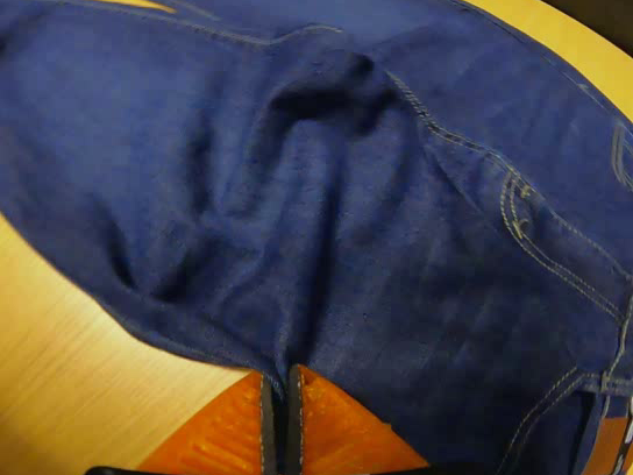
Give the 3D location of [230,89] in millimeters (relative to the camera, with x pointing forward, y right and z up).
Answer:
(200, -49, 100)

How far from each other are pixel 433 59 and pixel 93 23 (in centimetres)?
27.8

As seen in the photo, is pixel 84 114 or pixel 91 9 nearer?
pixel 84 114

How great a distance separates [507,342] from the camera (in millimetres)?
161

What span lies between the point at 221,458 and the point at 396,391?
0.09 meters

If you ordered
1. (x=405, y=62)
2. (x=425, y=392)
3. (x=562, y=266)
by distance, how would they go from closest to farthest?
(x=425, y=392)
(x=562, y=266)
(x=405, y=62)

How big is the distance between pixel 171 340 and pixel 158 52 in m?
0.21

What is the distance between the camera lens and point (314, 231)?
170 millimetres

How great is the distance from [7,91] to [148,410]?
27.5 centimetres

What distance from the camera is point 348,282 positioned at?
0.554ft

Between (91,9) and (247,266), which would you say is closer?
(247,266)

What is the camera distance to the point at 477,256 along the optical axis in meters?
0.18

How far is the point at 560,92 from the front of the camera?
0.799 ft

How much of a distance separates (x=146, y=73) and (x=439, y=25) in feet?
0.77

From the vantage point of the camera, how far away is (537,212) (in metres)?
0.19

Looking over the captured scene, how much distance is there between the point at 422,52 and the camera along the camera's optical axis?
0.23m

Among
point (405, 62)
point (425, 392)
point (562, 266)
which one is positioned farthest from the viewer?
point (405, 62)

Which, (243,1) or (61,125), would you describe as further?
(243,1)

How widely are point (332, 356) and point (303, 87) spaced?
160 mm

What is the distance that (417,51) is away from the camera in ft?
0.76

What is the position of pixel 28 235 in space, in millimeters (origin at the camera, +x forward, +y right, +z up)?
(156, -153, -1)

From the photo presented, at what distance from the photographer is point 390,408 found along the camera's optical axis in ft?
0.48

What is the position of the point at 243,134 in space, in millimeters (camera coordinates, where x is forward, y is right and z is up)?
(187, -38, 62)
